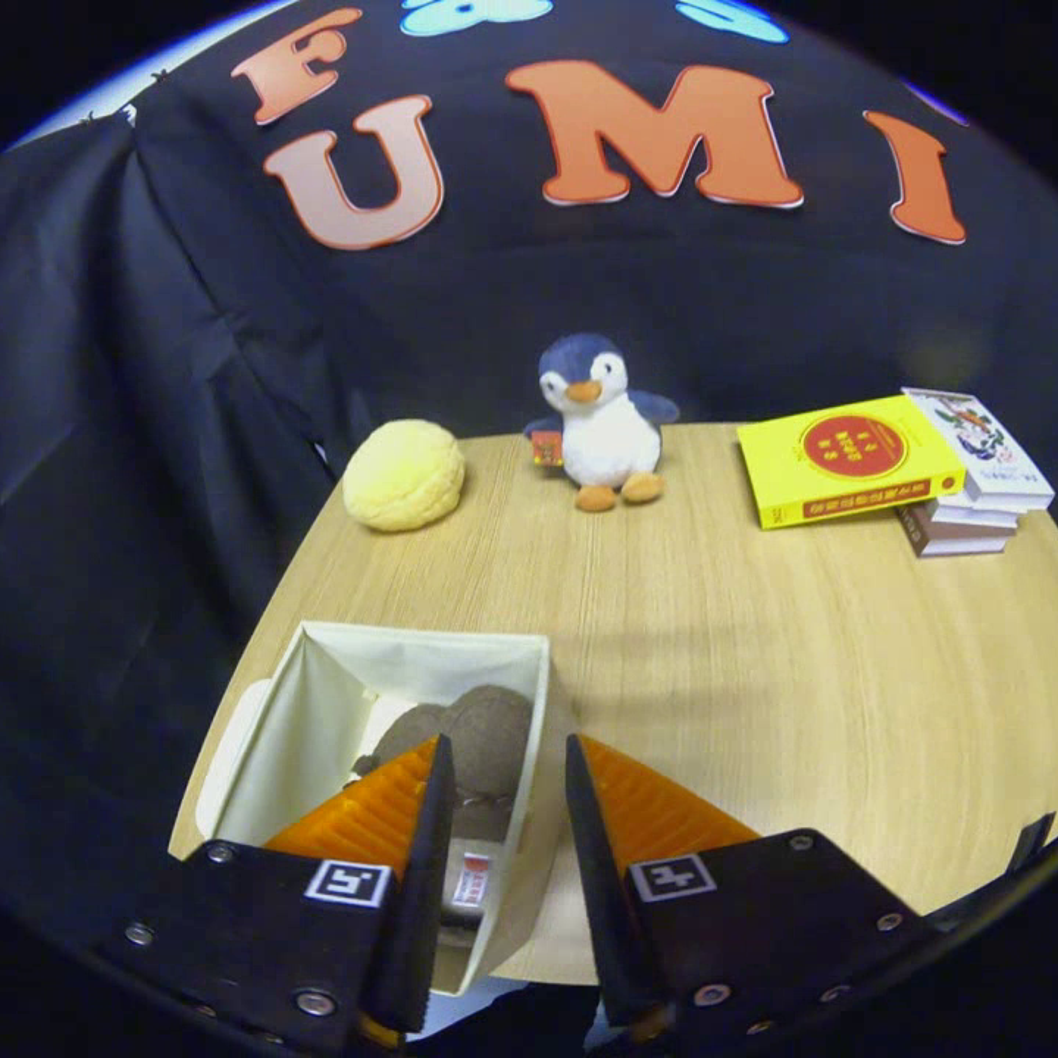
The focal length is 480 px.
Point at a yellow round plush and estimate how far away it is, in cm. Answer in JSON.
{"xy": [404, 473], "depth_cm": 56.0}
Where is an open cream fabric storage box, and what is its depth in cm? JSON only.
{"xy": [326, 691], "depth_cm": 36.2}
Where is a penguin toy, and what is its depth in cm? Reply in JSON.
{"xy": [598, 426], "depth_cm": 50.8}
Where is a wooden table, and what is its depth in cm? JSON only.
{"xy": [797, 691], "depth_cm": 35.4}
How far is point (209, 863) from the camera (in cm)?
6.1
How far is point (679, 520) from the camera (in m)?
0.514
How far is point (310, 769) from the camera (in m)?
0.329
